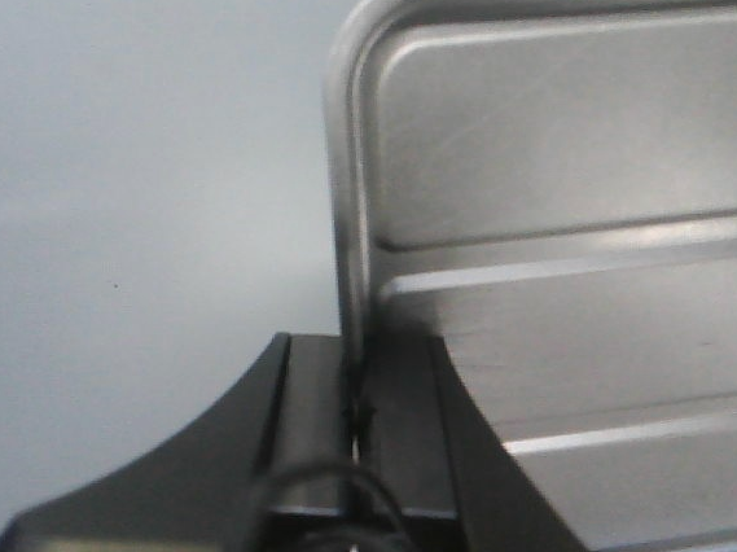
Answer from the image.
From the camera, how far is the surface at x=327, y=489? Approximately 7.6 cm
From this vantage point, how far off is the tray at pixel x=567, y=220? Approximately 11.7 cm
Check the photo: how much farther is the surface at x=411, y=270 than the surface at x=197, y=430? Approximately 3.2 cm
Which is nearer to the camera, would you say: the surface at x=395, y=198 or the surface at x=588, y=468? The surface at x=395, y=198
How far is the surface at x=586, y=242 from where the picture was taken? Approximately 11.9 cm
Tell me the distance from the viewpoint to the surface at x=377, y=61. Approximately 9.7 cm
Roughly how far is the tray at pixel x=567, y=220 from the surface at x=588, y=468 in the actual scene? Approximately 5.0 cm
